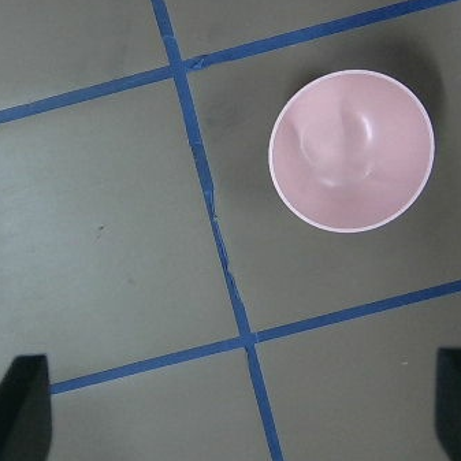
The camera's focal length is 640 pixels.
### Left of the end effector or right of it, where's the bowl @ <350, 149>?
It's right for the bowl @ <350, 149>.

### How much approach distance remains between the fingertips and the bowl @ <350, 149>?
I'd say 13.9 inches.

